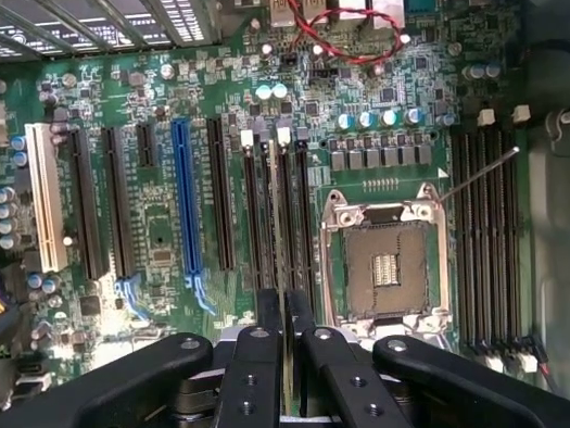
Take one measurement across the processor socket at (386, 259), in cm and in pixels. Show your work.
Physical size ≈ 7.8 cm
Opposite edges: (320, 263), (446, 256)
Apparent size = √((446 − 320)² + (263 − 256)²) = 126 px
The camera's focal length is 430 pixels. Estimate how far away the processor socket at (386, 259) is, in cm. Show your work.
Distance from the camera = focal length × physical size / apparent size = 430 × 7.8 / 126 = 26.6 cm
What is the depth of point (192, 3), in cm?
18.1
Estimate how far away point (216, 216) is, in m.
0.254
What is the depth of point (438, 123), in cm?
25.6
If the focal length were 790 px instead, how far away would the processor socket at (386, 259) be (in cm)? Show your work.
Distance from the camera = focal length × physical size / apparent size = 790 × 7.8 / 126 = 48.9 cm
